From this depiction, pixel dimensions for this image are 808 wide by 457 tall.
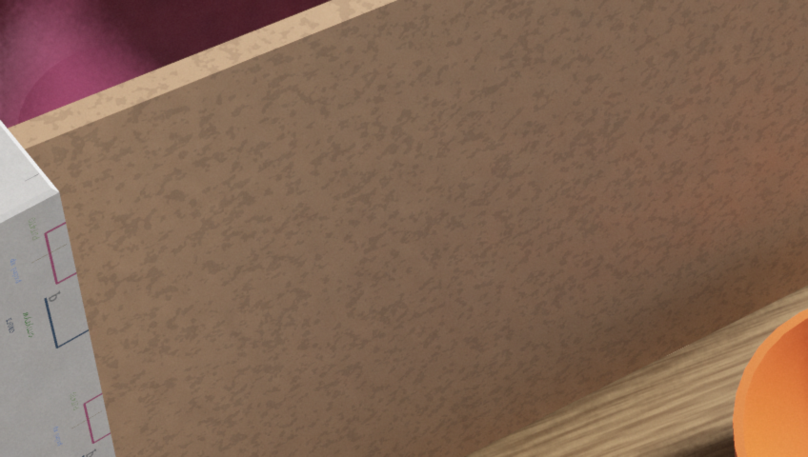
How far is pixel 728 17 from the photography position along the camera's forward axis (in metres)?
0.50

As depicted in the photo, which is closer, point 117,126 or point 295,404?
point 117,126

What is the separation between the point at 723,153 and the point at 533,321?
7.6 cm

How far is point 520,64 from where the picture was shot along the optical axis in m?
0.46

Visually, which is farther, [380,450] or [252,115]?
[380,450]

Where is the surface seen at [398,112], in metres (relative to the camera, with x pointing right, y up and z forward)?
(-0.001, 0.028, 0.450)

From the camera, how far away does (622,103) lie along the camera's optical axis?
0.50 metres

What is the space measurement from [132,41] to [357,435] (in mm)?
153

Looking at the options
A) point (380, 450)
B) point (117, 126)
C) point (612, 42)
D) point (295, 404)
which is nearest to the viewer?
point (117, 126)

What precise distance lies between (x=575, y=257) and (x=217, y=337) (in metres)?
0.12

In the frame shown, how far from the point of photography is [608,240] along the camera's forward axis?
54.9cm

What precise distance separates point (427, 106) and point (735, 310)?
214mm

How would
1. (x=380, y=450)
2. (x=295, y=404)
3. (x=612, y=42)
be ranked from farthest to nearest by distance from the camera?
(x=380, y=450)
(x=295, y=404)
(x=612, y=42)

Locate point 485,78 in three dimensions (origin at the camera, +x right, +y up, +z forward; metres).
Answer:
(0.020, 0.037, 0.458)

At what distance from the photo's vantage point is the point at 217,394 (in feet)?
1.63

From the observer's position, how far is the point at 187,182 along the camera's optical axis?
0.43 m

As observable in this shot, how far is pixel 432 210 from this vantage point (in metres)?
0.49

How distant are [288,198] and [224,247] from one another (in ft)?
0.07

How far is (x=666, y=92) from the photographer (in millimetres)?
507

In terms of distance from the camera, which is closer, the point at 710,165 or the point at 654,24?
the point at 654,24

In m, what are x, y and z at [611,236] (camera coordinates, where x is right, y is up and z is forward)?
(0.062, -0.002, 0.548)

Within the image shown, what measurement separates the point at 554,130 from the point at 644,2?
0.143 feet

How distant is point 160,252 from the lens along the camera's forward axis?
440 millimetres
